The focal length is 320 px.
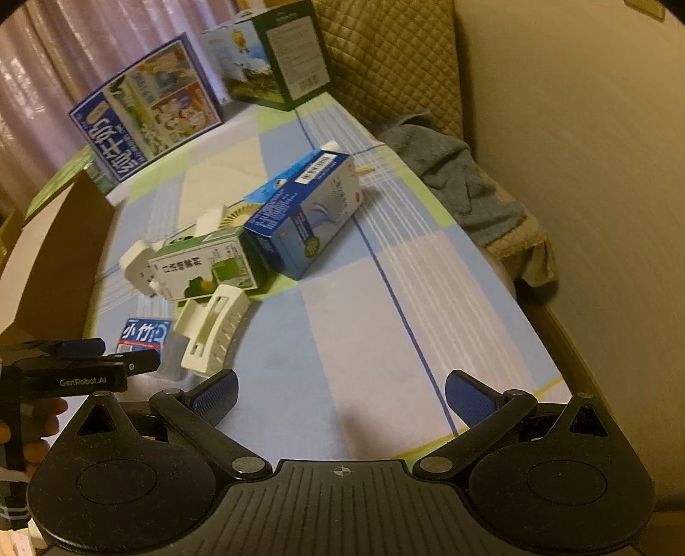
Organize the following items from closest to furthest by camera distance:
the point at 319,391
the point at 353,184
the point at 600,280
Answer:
the point at 319,391, the point at 353,184, the point at 600,280

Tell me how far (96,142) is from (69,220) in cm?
23.9

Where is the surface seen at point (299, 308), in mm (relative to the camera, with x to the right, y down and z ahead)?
(-38, 11, 287)

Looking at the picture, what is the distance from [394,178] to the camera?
1.158ft

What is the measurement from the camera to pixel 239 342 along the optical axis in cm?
28.1

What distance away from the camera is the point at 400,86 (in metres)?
0.683

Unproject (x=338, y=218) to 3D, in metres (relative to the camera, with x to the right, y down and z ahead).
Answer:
(-0.003, -0.077, 0.313)

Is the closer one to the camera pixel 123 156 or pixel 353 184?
pixel 353 184

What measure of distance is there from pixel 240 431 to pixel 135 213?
450mm

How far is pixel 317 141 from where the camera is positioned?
0.436m

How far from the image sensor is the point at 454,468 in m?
0.056

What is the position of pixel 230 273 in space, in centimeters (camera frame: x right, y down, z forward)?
(-10.3, -2.1, 28.7)

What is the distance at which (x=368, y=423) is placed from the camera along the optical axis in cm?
21.9

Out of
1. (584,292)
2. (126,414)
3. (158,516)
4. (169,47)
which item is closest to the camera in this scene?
(158,516)

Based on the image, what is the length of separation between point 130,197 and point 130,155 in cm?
11.5

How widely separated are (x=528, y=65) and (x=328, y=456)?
839 millimetres

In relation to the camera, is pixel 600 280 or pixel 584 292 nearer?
pixel 600 280

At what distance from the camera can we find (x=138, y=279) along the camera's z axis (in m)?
0.323

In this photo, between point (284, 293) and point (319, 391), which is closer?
point (319, 391)

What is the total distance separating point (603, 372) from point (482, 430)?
0.978m

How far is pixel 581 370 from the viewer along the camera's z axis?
771 mm

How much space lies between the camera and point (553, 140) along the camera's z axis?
572mm

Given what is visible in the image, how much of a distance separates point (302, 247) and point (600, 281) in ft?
2.506
